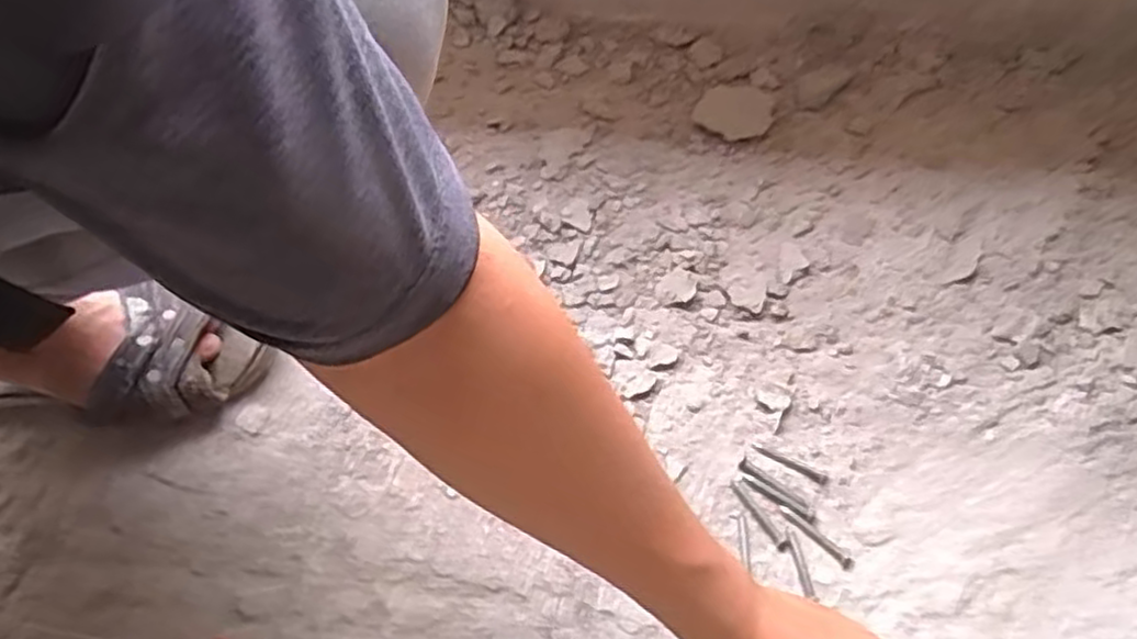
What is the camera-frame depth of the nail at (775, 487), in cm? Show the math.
Edges: (740, 461), (813, 517)
Actual span across the view ≈ 5.9 cm
Apparent span = √((813 − 740)² + (517 − 461)²) = 92 px
Focal length ≈ 780 px
Depth = focal length × actual span / apparent span = 780 × 5.9 / 92 = 50.0 cm
